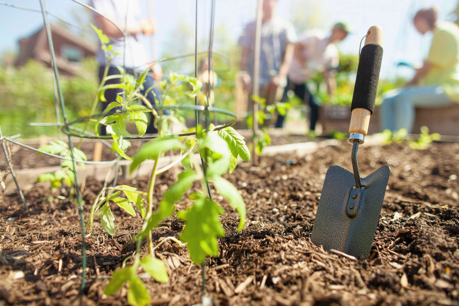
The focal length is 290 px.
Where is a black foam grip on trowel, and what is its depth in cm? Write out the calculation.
Position in the image: (367, 77)
Edge pixels: (361, 108), (373, 43)
Size in the image = √((373 - 361)² + (108 - 43)²) = 66 px
True size ≈ 8.3 cm
Depth = focal length × true size / size in the image = 290 × 8.3 / 66 = 36.5 cm
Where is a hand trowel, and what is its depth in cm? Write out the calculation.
Position in the image: (345, 186)
Edge pixels: (343, 252), (375, 26)
Size in the image = √((375 - 343)² + (252 - 26)²) = 228 px
True size ≈ 28.9 cm
Depth = focal length × true size / size in the image = 290 × 28.9 / 228 = 36.8 cm
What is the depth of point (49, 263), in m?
0.322
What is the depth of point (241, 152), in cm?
31.1
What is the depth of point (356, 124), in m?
0.365
